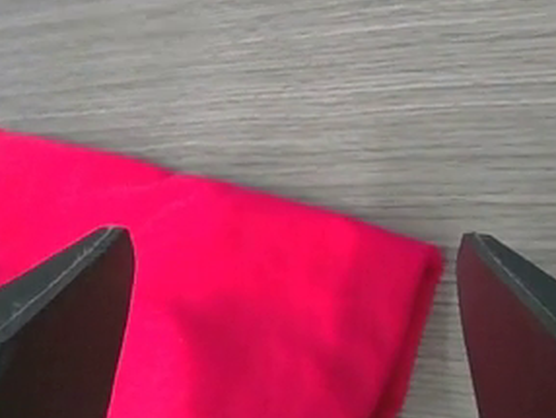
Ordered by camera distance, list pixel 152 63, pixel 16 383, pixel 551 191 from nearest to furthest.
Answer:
pixel 16 383, pixel 551 191, pixel 152 63

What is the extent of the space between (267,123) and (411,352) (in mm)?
99

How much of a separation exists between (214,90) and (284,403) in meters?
0.127

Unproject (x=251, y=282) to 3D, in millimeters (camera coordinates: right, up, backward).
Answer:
(-8, -23, -245)

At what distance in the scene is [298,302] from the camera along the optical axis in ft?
0.782

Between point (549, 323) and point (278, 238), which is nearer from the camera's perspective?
point (549, 323)

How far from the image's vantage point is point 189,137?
295 mm

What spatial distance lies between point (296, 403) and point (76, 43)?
19.5 centimetres

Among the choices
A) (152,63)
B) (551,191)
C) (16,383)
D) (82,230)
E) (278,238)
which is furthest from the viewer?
(152,63)

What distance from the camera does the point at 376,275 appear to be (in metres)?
0.234

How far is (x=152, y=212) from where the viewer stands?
272 millimetres

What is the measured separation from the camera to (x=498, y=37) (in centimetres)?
24.2

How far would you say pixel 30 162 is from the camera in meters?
0.316

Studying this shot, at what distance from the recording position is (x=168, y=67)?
0.306 meters

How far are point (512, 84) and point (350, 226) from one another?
2.69 inches

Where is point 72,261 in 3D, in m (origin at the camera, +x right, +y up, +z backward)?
(-0.033, -0.008, -0.124)

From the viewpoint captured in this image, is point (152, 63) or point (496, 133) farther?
point (152, 63)

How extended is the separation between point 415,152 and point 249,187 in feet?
0.207

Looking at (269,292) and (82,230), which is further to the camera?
(82,230)

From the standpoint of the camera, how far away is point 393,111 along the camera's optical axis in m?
0.255

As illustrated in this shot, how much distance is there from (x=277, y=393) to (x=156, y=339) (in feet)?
0.147

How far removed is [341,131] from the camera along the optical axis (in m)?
0.264

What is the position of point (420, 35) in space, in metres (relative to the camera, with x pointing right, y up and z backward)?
(0.049, 0.059, -0.255)
